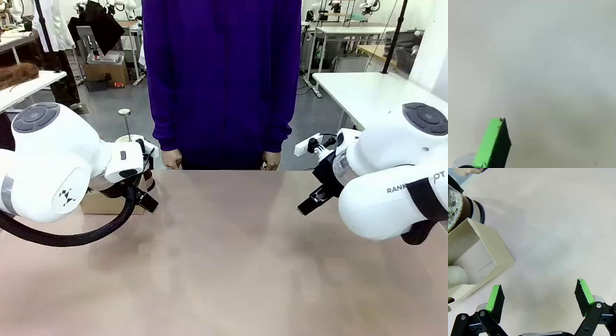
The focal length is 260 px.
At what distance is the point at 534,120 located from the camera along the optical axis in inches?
9.80

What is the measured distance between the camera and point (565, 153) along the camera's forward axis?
0.25 meters

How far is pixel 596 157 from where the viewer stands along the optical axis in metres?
0.25

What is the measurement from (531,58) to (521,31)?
2.7 centimetres

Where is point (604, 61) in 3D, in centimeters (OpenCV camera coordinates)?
(6.9, -2.1, 24.7)

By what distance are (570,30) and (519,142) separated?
11.6 centimetres

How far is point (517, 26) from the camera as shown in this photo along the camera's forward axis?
247 mm

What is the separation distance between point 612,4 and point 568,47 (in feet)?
0.20

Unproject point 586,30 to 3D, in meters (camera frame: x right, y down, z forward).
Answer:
(0.051, -0.051, 0.246)

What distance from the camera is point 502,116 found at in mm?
249

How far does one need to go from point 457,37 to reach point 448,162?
0.400 feet

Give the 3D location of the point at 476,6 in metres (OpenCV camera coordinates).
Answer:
(-0.054, -0.073, 0.247)

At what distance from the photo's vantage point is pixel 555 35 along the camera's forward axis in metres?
0.25

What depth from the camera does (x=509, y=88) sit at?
24.9 centimetres

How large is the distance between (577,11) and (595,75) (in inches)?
2.52

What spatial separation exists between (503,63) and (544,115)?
62 mm

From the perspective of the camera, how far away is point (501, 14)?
247mm

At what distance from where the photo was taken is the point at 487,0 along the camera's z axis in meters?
0.25
